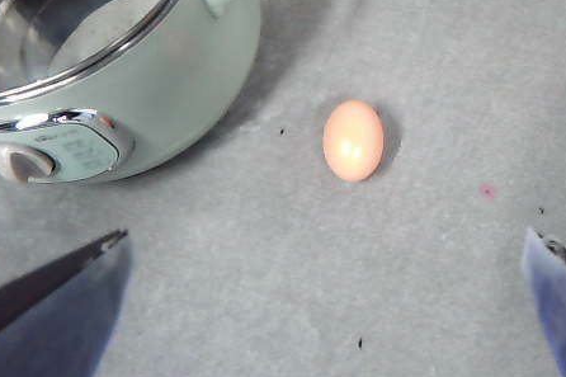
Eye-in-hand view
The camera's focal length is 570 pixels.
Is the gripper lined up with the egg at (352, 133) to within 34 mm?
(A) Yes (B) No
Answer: (B)
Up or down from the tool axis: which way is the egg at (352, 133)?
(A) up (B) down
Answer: (B)
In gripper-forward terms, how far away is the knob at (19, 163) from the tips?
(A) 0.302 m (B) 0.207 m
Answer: (B)
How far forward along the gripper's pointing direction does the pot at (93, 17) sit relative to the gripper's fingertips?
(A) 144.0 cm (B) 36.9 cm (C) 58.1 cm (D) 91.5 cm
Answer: (B)
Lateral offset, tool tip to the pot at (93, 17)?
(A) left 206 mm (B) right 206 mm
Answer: (A)
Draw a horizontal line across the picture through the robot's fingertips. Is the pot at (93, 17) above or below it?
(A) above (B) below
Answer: (A)
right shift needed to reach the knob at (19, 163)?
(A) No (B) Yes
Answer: (A)
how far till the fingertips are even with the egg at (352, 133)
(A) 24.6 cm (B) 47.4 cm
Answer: (A)
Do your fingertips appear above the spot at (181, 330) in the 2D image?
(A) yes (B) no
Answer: (A)
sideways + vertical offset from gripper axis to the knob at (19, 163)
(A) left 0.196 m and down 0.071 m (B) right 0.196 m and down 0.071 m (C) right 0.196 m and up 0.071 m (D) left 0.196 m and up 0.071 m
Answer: (A)
